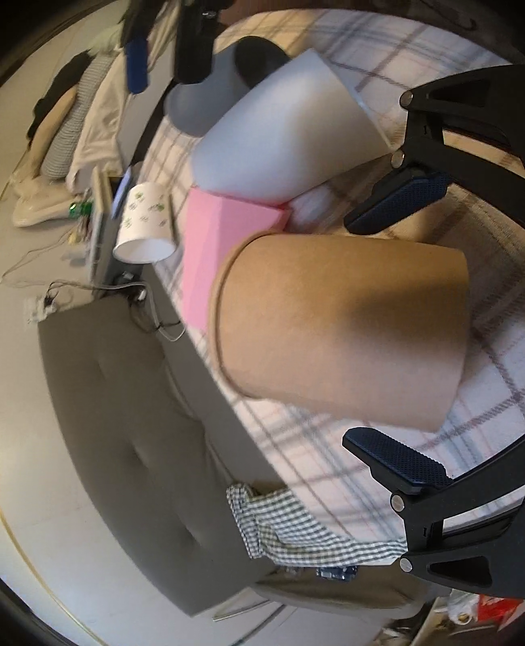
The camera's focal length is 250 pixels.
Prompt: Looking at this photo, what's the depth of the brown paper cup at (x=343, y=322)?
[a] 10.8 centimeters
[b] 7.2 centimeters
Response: b

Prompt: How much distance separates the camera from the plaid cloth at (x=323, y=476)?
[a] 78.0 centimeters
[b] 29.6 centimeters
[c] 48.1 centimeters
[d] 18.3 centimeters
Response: d

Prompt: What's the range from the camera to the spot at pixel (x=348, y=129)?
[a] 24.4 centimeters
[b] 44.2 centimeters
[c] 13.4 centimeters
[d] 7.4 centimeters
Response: d

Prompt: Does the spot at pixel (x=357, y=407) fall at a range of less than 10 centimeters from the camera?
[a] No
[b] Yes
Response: b

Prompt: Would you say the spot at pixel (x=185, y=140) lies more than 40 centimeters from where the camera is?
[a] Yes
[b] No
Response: b

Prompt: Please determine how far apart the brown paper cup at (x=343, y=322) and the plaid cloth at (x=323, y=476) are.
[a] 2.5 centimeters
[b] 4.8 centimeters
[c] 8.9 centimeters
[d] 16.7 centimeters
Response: d

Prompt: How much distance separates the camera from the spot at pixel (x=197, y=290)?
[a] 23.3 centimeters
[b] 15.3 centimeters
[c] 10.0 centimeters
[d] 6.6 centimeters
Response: b

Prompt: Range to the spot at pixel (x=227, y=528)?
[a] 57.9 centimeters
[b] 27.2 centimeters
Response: a

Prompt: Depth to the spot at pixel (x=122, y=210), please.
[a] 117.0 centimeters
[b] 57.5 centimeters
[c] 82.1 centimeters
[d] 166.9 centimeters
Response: b

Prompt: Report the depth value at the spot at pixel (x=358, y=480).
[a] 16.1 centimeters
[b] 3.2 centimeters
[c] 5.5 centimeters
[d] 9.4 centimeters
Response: a

